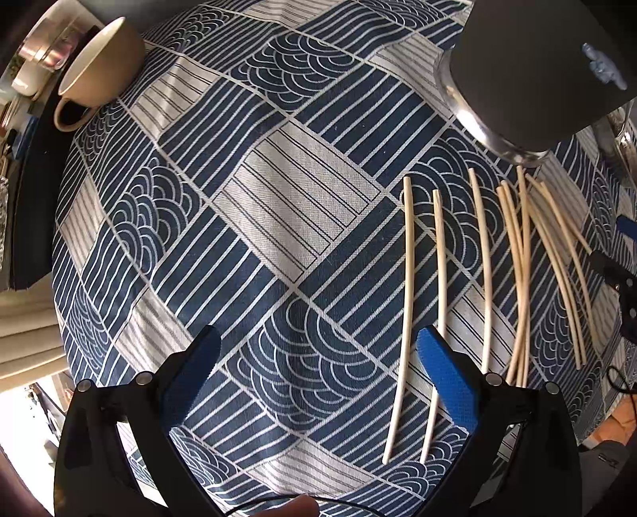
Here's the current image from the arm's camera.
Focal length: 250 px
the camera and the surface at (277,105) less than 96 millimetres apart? No.
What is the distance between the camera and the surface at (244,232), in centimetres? 13.1 centimetres.
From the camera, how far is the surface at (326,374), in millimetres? 128 millimetres.
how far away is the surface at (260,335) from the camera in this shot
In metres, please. 0.130 metres.
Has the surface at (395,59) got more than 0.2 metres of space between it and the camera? No.
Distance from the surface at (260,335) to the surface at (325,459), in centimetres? 10.2 centimetres.
